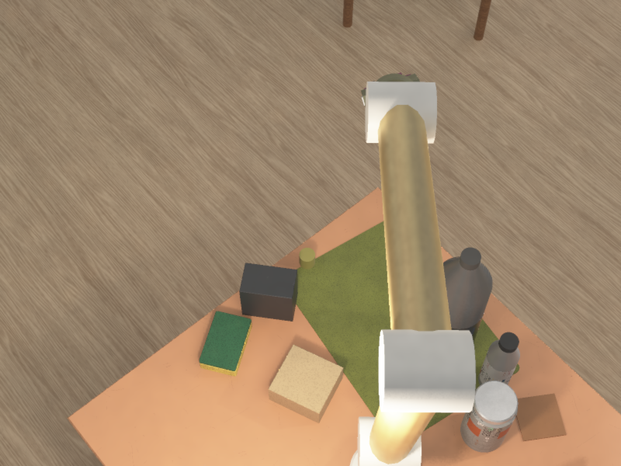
How do the spot at pixel column 402, row 323 and the tile at column 539, row 417 compare, which is closer to the camera? Format: JSON
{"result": "spot at pixel column 402, row 323"}

i need the depth for the sponge at column 225, row 343
(in cm) Format: JSON
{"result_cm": 170}

Quick one: the cylinder at column 307, row 258 nearer the lens than the jar at column 489, row 416? Format: JSON
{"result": false}

How far into the scene is the spot at pixel column 584, row 320, counting from the camera? (in cm) Format: JSON
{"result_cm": 243}

Work out how far the sponge at column 225, row 343 is from the spot at pixel column 393, row 281. (in cm) Format: JSON
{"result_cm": 68}

How far off is the cylinder at column 307, row 258 from the jar at column 489, row 416? (in cm) Format: JSON
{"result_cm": 45}

how far the spot at pixel column 584, row 320 from the spot at pixel column 474, row 68
(in cm) Format: JSON
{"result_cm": 81}

Need depth of the spot at pixel column 393, row 281 from the camera. (in cm) Format: JSON
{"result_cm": 107}

